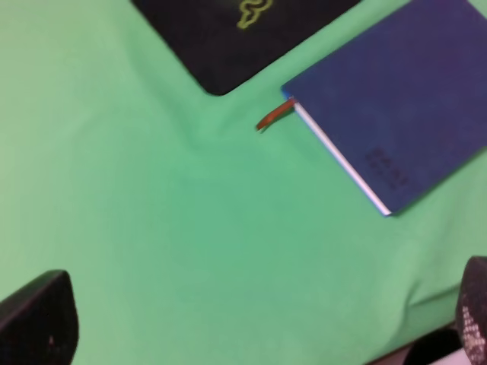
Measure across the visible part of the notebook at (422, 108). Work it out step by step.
True size ≈ 15.7 cm
Endpoints: (366, 31), (462, 163)
Apparent size = √((462 - 366)² + (163 - 31)²) = 163 px
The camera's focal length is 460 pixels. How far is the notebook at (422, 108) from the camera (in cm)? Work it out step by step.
Depth = focal length · true size / apparent size = 460 · 15.7 / 163 = 44.3 cm
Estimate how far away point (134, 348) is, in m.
0.38
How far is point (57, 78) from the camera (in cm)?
45.3
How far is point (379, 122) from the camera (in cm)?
42.8
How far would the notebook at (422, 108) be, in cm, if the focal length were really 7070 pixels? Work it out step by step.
Depth = focal length · true size / apparent size = 7070 · 15.7 / 163 = 681.0 cm
